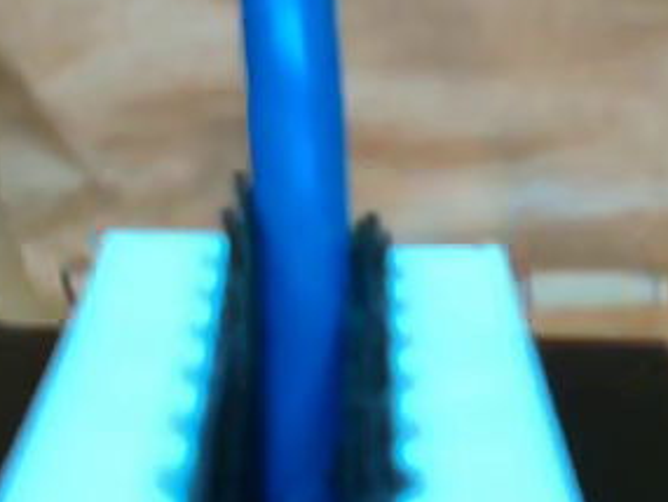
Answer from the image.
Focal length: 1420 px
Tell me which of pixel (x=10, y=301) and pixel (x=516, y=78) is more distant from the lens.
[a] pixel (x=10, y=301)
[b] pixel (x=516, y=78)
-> a
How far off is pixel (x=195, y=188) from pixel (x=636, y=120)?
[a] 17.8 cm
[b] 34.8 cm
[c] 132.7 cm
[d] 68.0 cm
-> a
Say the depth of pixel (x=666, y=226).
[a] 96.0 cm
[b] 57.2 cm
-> b
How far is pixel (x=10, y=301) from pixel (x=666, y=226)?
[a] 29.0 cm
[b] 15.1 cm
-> a
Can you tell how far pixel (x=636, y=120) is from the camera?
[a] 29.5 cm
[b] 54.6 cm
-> b
